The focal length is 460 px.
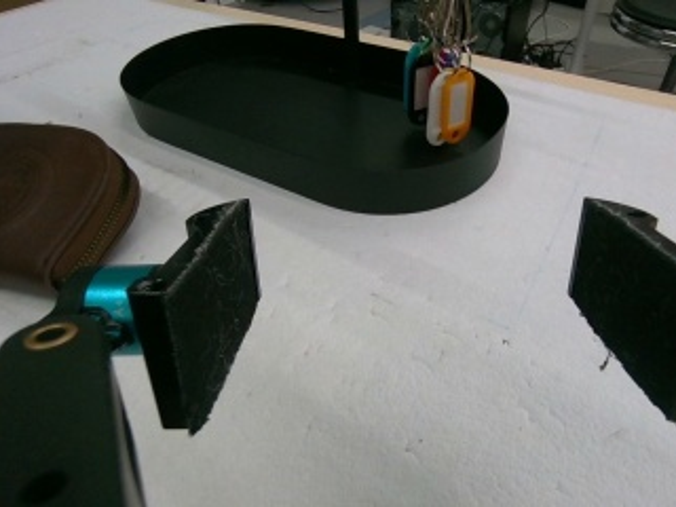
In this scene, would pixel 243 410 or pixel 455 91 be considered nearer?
pixel 243 410

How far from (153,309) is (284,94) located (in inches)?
13.12

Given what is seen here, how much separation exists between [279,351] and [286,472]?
2.02 inches

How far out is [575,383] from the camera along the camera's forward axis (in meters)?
0.177

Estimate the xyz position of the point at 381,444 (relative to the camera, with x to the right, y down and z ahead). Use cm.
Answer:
(1.6, 7.0, 16.8)

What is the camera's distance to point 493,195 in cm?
26.5

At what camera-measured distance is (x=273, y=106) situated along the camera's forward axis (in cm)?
36.3

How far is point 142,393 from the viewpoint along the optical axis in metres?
0.193

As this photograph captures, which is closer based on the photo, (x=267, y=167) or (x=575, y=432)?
(x=575, y=432)

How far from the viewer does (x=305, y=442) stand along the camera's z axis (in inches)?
6.76

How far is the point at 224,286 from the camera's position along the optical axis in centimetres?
9.1

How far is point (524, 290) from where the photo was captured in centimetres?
21.3

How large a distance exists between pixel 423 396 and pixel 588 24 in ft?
5.735

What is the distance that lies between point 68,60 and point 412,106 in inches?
14.06

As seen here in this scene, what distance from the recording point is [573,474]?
0.153m

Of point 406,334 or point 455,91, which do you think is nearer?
point 406,334

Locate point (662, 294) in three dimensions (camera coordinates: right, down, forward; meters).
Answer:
(0.059, 0.008, 0.079)

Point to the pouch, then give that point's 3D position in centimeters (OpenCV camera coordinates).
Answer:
(26, 195), at (-15.6, -2.9, 24.4)
